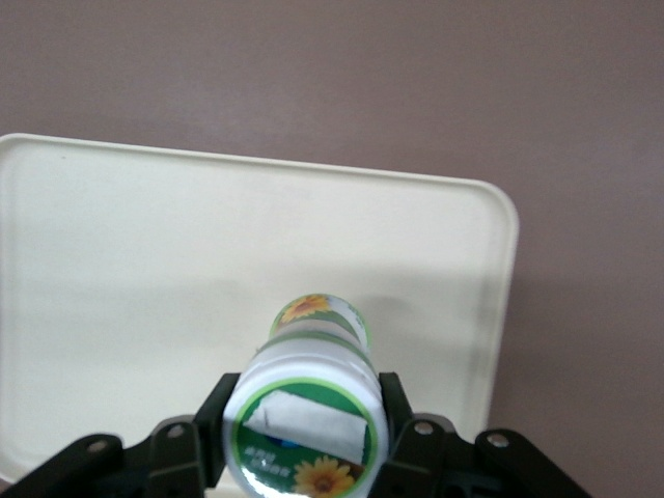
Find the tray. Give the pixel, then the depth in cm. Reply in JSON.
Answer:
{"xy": [125, 239], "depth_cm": 29.7}

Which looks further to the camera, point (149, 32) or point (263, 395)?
point (149, 32)

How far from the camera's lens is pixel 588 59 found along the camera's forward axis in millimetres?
277

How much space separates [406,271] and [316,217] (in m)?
0.077

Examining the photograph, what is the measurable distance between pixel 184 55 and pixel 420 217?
20.4 cm

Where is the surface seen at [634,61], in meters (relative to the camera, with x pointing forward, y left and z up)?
(0.277, -0.208, 0.132)

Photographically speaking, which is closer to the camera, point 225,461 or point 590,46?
point 225,461

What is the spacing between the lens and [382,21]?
27.6 cm

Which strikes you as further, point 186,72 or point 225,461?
point 186,72

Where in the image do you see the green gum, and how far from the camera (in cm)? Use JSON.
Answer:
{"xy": [308, 399], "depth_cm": 12.3}

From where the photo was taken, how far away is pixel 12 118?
288mm

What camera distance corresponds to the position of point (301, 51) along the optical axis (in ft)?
0.916

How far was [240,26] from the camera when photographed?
27.8cm

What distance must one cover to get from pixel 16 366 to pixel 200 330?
0.151 metres

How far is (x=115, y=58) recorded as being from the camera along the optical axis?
0.924ft

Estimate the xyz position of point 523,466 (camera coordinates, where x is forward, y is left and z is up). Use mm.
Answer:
(89, -42, -49)

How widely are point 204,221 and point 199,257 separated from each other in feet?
0.090

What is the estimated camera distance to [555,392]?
30.9cm

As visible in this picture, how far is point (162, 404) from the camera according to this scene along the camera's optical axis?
0.313m
